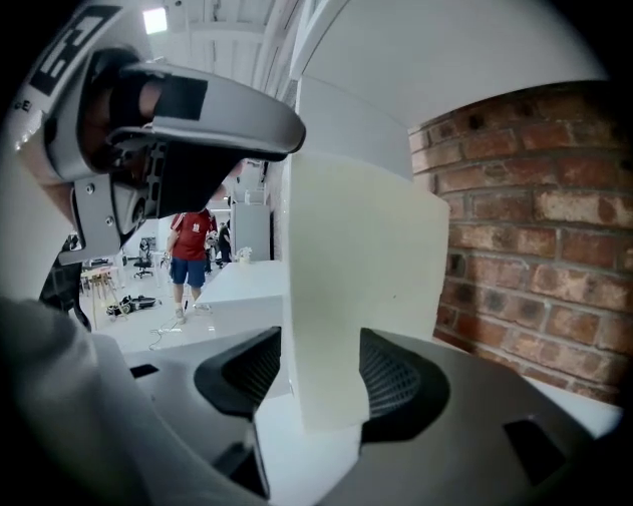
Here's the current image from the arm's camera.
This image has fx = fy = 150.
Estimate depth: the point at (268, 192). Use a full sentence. In this image, the depth of the point at (268, 192) is roughly 2662 millimeters.
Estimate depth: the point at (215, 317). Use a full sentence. In this image, the depth of the point at (215, 317) is roughly 618 millimeters.
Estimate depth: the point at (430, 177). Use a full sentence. In this image, the depth of the point at (430, 177) is roughly 276 millimeters.
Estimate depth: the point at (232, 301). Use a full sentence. In this image, the depth of the point at (232, 301) is roughly 648 millimeters.
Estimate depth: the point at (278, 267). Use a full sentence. In this image, the depth of the point at (278, 267) is roughly 1444 millimeters.
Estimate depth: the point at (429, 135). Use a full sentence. In this image, the depth of the point at (429, 135) is roughly 253 millimeters.
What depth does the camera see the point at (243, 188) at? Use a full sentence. The camera sees the point at (243, 188) at a depth of 2433 millimeters.
